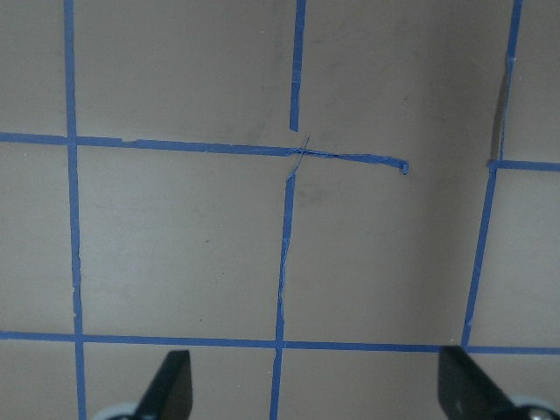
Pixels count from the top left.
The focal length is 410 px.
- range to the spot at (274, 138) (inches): 18.1
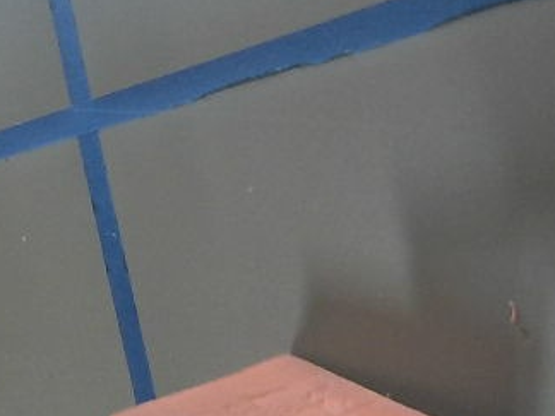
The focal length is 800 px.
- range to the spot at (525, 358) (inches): 7.4
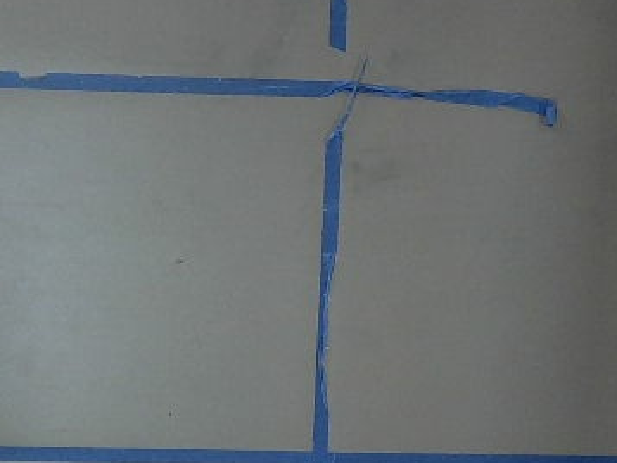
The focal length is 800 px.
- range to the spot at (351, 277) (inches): 20.0
